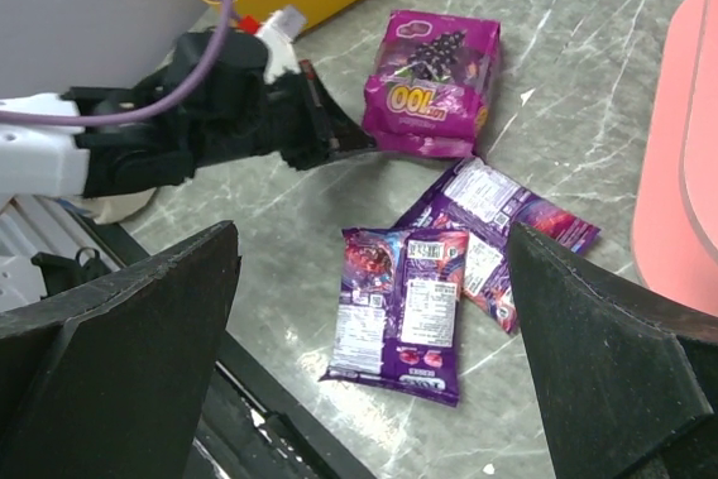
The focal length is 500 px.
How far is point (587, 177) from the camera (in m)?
0.52
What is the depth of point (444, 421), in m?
0.47
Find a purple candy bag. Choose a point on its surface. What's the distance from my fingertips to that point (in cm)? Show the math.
Where the fingertips would meet: pixel (370, 234), depth ≈ 14.9 cm
Purple candy bag: pixel (402, 273), depth ≈ 49.8 cm
Ahead = object depth − fingertip depth = 49.8 − 14.9 = 34.9 cm
Right of the fingertips ≈ 1.9 cm
Down from the fingertips ≈ 8.2 cm
Distance = √(ahead² + right² + down²) = √(34.9² + 1.9² + 8.2²) = 35.9 cm
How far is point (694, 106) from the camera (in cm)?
32.6
